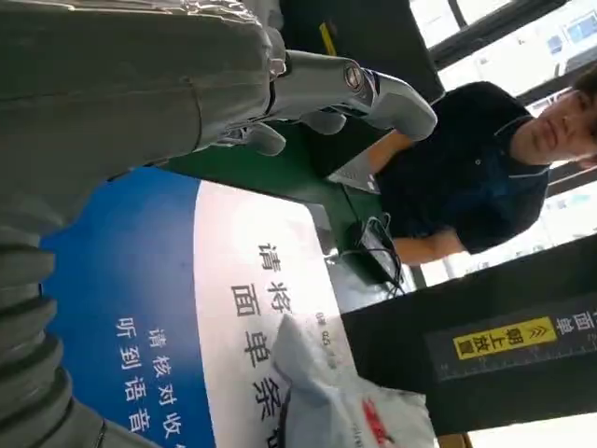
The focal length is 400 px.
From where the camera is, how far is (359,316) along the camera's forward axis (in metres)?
0.46

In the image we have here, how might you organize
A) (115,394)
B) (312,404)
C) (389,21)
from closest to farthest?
(115,394) → (312,404) → (389,21)

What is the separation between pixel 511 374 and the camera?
35.8 centimetres

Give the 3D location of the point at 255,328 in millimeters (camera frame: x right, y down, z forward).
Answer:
(-36, 89, 345)

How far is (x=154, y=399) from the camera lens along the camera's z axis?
0.25 meters

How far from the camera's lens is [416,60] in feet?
1.66

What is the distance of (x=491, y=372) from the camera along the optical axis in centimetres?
36.9

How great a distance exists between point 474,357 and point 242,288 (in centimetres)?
23.6

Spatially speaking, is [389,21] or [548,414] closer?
[548,414]

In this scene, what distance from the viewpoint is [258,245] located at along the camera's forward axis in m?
0.40

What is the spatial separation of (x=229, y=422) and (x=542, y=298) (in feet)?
0.95

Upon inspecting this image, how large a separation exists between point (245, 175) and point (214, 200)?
0.272 ft

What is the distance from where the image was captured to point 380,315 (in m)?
0.44

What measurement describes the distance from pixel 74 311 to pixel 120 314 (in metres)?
0.03

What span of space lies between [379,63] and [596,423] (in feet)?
11.31

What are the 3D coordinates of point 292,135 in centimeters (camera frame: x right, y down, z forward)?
(-0.8, -13.4, 61.3)

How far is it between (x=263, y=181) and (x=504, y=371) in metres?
0.32

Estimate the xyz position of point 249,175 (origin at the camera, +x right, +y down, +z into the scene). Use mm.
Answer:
(-53, -53, 449)

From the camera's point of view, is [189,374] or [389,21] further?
[389,21]

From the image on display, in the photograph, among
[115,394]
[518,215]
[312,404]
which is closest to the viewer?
[115,394]

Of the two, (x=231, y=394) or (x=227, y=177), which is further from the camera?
(x=227, y=177)

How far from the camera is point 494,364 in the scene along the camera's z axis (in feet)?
1.21

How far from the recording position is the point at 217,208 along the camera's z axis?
36.9 cm
